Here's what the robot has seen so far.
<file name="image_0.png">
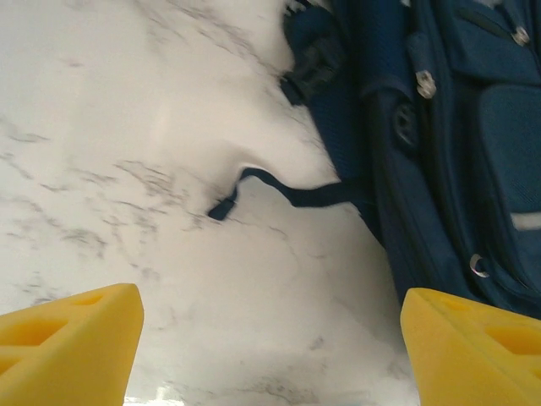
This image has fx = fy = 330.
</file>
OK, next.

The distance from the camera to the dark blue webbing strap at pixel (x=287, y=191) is 25.5 centimetres.
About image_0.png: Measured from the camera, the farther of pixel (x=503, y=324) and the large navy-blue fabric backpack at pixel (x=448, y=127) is the large navy-blue fabric backpack at pixel (x=448, y=127).
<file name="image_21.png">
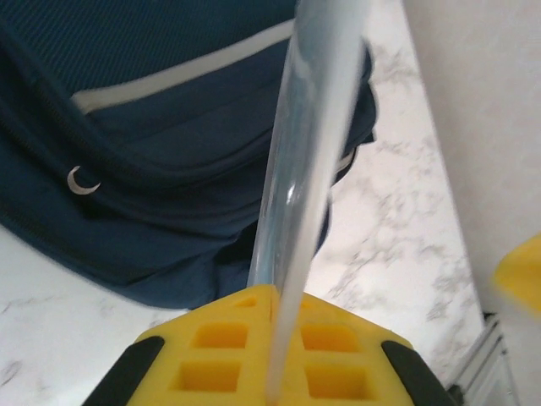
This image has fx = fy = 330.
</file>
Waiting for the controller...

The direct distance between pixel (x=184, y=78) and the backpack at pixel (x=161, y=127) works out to 3.3 centimetres.
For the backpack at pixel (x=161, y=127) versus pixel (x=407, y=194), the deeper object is pixel (x=407, y=194).
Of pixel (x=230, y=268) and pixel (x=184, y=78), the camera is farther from pixel (x=230, y=268).
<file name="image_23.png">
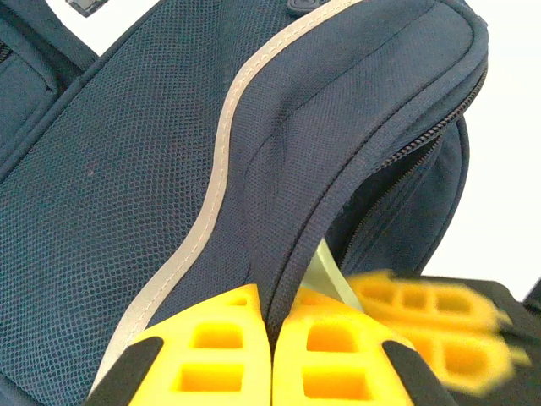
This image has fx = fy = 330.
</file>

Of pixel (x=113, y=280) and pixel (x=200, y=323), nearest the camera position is pixel (x=200, y=323).
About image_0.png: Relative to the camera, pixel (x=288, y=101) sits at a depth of 26.1 centimetres.
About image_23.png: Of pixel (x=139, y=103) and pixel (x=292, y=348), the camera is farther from pixel (x=139, y=103).
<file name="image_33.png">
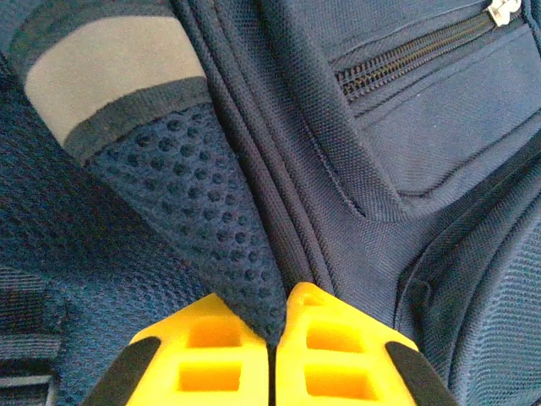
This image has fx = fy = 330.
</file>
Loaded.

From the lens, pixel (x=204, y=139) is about 7.0 centimetres away.
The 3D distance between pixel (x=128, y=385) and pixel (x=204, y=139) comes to 4.6 centimetres.
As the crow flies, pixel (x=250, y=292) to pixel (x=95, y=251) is 4.6 centimetres.
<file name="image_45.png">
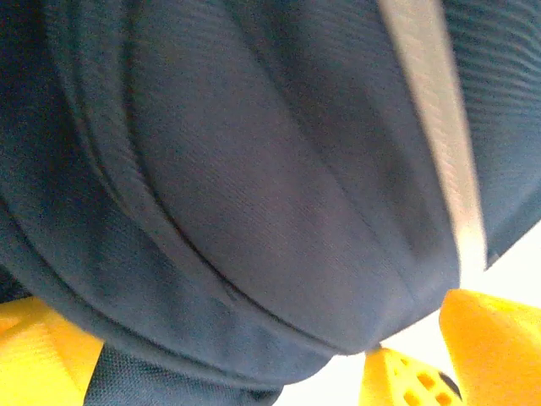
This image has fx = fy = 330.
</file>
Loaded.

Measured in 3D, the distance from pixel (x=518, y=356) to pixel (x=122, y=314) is 8.5 centimetres.
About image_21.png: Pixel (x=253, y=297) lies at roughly 8.3 centimetres from the camera.
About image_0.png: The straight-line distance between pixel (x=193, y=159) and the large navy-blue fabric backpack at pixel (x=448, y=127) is 17.7 centimetres.
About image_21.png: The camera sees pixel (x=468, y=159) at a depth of 62.4 centimetres.
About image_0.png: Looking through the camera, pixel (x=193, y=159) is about 23.3 centimetres away.
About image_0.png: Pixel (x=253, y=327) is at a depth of 24.6 centimetres.
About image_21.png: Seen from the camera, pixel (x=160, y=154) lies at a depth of 15.8 centimetres.
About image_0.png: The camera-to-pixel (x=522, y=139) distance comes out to 23.4 centimetres.
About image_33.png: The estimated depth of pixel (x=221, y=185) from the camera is 7.0 centimetres.
